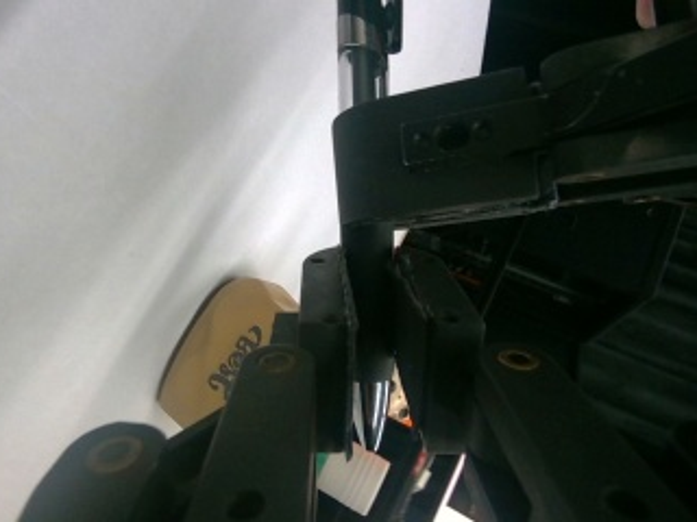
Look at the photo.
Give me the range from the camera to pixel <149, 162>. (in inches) Roughly 6 inches
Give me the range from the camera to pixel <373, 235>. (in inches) Roughly 3 inches
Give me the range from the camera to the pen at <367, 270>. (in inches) Roughly 3 inches
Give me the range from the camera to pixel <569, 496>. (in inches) Roughly 2 inches
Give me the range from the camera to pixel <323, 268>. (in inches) Roughly 3 inches
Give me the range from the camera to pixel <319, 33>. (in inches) Roughly 9 inches
